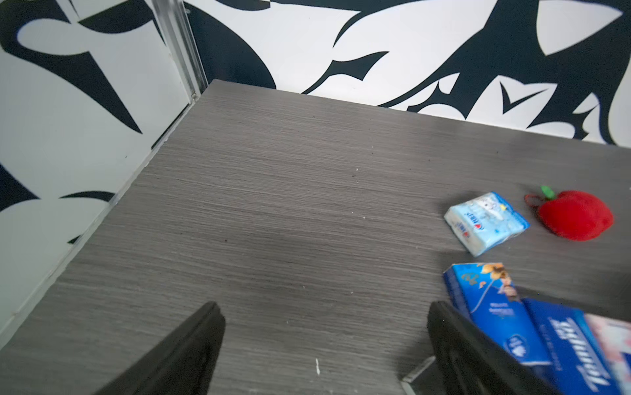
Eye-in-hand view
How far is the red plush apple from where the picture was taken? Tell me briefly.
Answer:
258 mm, roughly.
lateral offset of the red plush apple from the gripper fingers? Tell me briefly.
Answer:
About 299 mm right.
